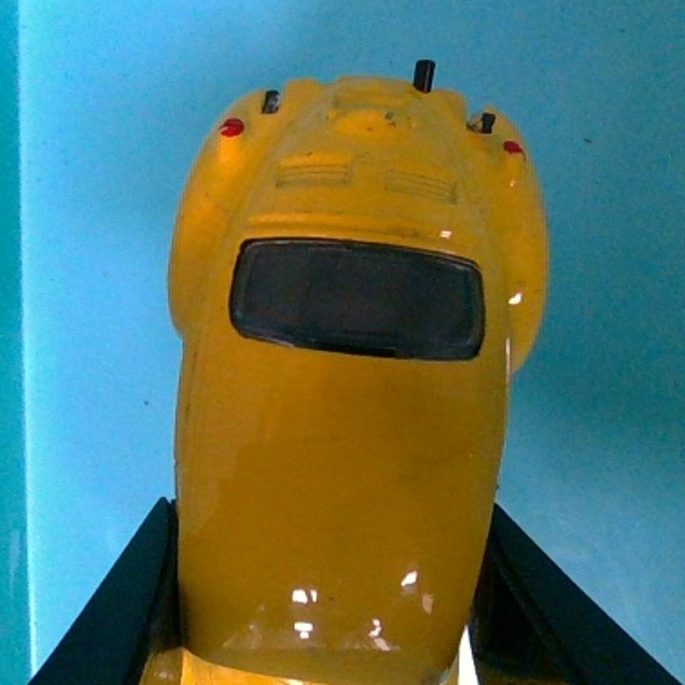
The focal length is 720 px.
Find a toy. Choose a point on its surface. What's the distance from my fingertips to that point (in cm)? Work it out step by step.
Where the fingertips would meet: pixel (306, 505), depth ≈ 10.2 cm
Toy: pixel (362, 248), depth ≈ 7.4 cm
Ahead = object depth - fingertip depth = 7.4 - 10.2 = -2.8 cm
Right of the fingertips ≈ 0.3 cm
Down from the fingertips ≈ -3.2 cm
Straight-line distance = √(ahead² + right² + down²) = √((-2.8)² + 0.3² + (-3.2)²) = 4.3 cm
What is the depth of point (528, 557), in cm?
7.9
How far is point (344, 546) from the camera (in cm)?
7.4
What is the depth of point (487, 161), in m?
0.086
